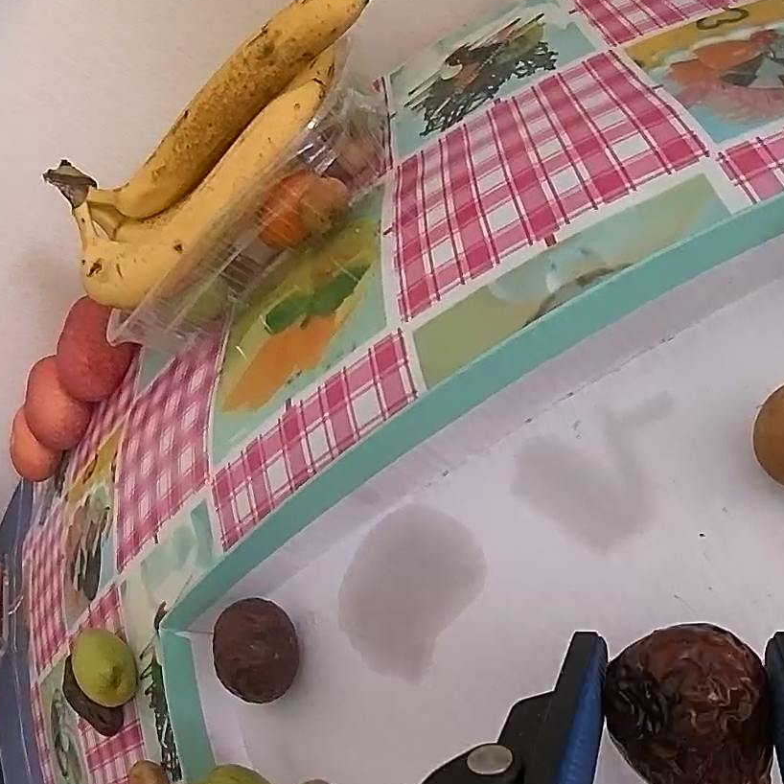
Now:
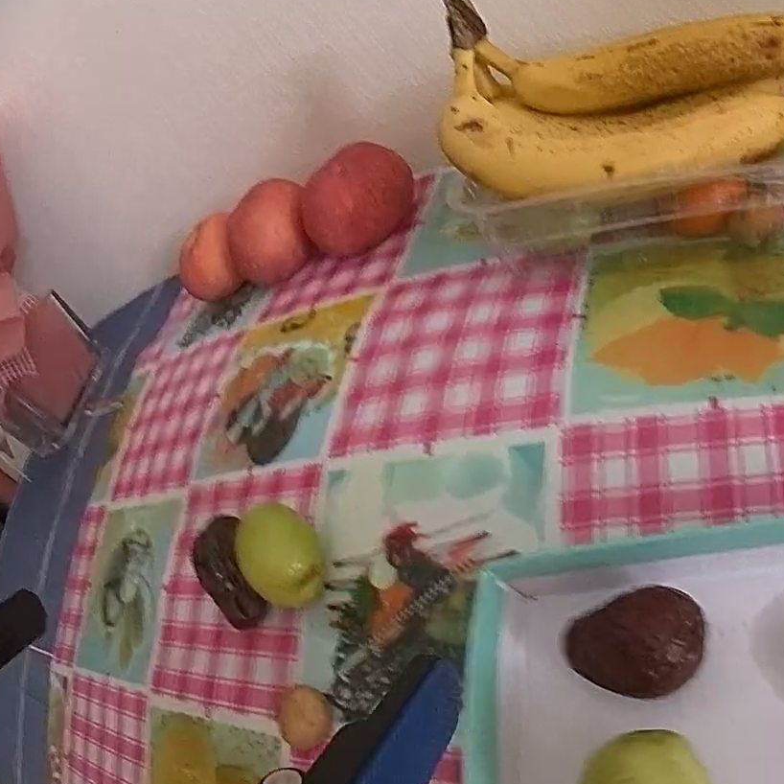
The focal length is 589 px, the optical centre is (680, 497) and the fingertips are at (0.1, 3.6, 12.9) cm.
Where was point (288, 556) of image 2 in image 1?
[98, 666]
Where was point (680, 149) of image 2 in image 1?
[219, 196]
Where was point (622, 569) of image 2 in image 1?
[236, 592]
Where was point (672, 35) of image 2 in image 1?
[197, 99]
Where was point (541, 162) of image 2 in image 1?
[139, 270]
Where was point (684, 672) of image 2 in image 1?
[284, 669]
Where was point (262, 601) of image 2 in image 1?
[109, 708]
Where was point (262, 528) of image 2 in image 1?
[79, 652]
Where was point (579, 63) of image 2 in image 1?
[148, 166]
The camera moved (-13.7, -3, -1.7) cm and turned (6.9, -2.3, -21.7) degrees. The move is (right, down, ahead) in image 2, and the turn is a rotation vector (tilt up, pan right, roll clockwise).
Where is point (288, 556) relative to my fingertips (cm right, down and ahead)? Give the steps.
Match in image 1: (98, 666)
Lens distortion: too large to triangulate
Depth by eye ≈ 19.2 cm
Right of the camera ≈ -15.2 cm
Down from the camera ≈ 2.3 cm
Offset = (right, down, depth) - fingertips = (-15.2, 2.3, 19.2) - (0.1, 3.6, 12.9) = (-15.3, -1.3, 6.3) cm
Between the fingers? no
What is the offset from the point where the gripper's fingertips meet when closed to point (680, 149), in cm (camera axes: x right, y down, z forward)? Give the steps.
Match in image 1: (219, 196)
Lens distortion: too large to triangulate
Depth by eye ≈ 21.8 cm
Right of the camera ≈ 0.0 cm
Down from the camera ≈ -14.8 cm
Offset = (right, down, depth) - fingertips = (0.0, -14.8, 21.8) - (0.1, 3.6, 12.9) = (-0.1, -18.4, 8.9) cm
Between the fingers? no
